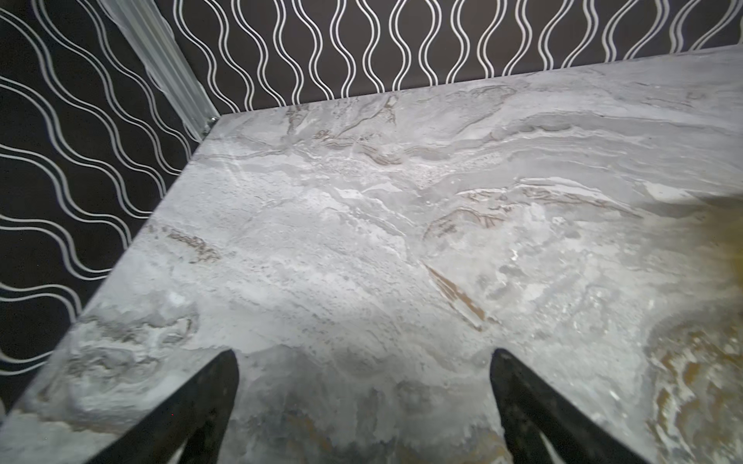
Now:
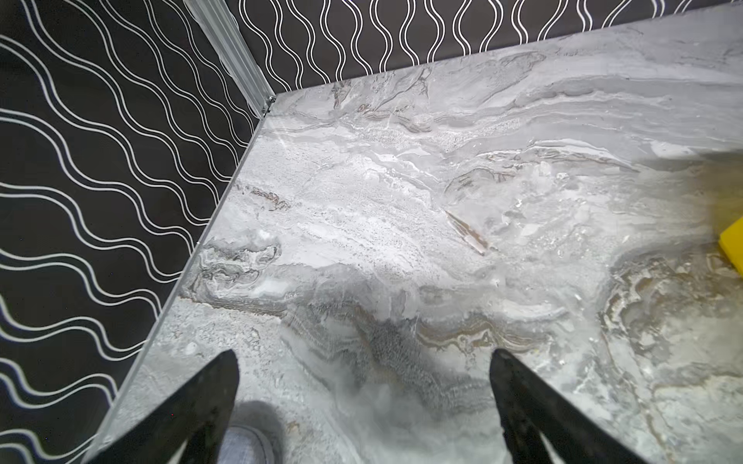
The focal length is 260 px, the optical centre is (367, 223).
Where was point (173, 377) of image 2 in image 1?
out of view
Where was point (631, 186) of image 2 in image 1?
[638, 234]
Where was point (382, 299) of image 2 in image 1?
[343, 407]
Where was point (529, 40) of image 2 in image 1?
[495, 74]
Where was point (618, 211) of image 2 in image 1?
[633, 266]
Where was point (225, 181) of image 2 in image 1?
[143, 218]
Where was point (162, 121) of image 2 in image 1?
[41, 139]
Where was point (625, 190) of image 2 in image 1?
[632, 239]
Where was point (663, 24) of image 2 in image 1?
[620, 67]
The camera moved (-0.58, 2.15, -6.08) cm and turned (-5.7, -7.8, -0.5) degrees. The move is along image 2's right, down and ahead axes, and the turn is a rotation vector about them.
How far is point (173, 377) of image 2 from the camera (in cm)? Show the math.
In image 1: out of view, so can't triangulate
Depth by eye ≈ 22.3 cm
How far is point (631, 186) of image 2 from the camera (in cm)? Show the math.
In image 1: (638, 234)
Lens distortion: small
Without the rotation = (638, 234) rotated by (5.7, 7.8, 0.5) degrees = (725, 211)
Parallax in x = 725 − 631 = 94 px
Pixels from centre = 725 − 367 = 358 px
Depth = (focal length × move right − pixels from centre × move ahead) ÷ parallax = (260 × (-0.58) − 358 × (-6.08)) ÷ 94 = (-150.8 − (-2176.64)) ÷ 94 = 2025.84 ÷ 94 = 21.6 cm
